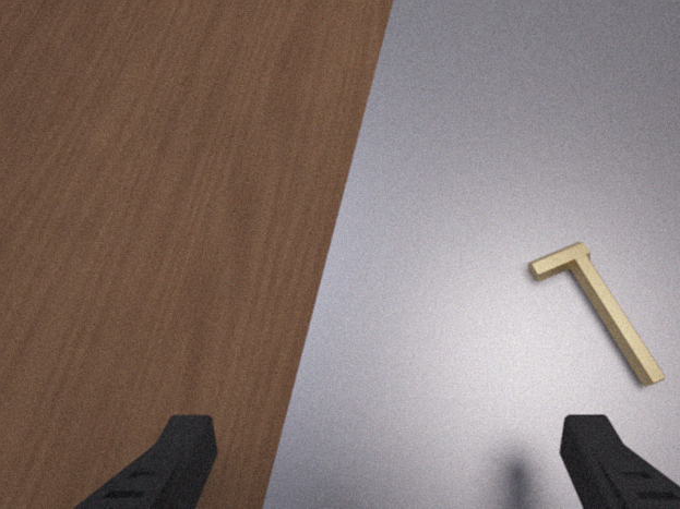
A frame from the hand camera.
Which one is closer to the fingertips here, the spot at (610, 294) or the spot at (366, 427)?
the spot at (366, 427)

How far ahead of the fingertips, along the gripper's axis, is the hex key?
4.6 centimeters

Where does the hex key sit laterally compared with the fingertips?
6.7 centimeters right

